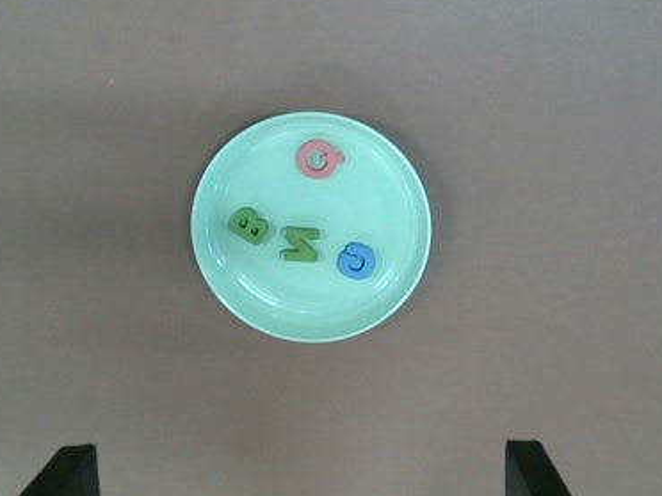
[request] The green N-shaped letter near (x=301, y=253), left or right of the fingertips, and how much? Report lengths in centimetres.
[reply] Left: 2.4 centimetres.
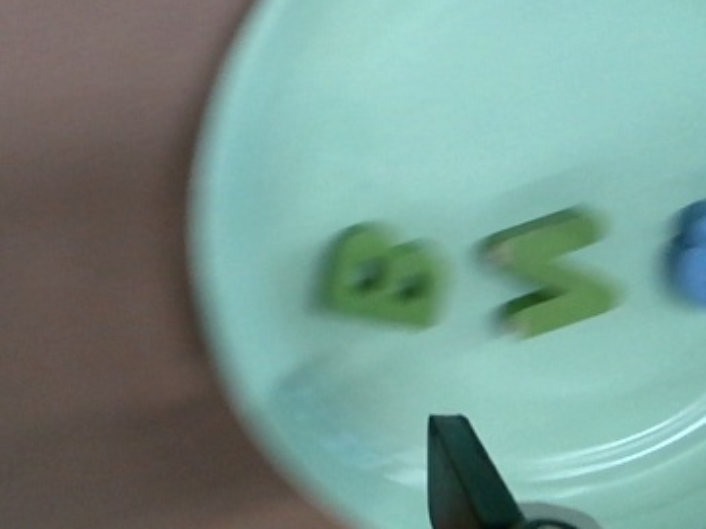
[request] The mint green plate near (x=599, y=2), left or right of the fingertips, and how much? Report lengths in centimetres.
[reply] Right: 10.1 centimetres.
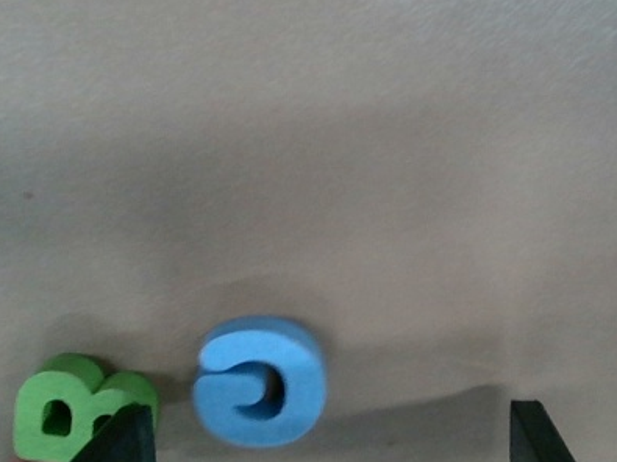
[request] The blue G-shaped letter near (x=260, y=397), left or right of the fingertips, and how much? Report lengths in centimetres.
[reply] Left: 1.6 centimetres.
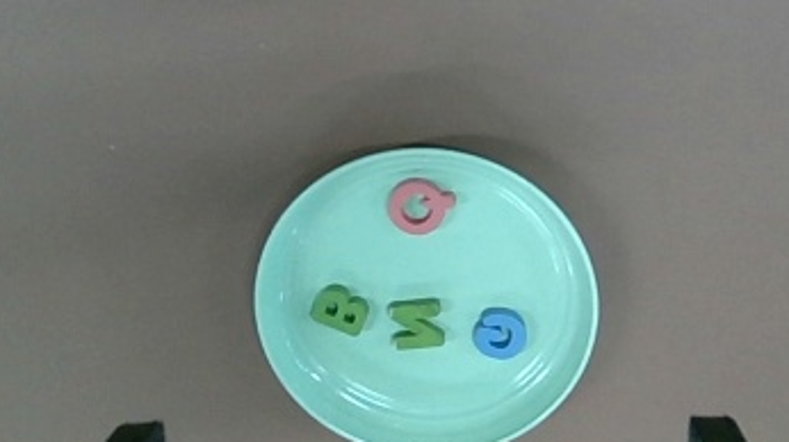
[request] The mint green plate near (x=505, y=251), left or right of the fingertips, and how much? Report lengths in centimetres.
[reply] Right: 2.5 centimetres.
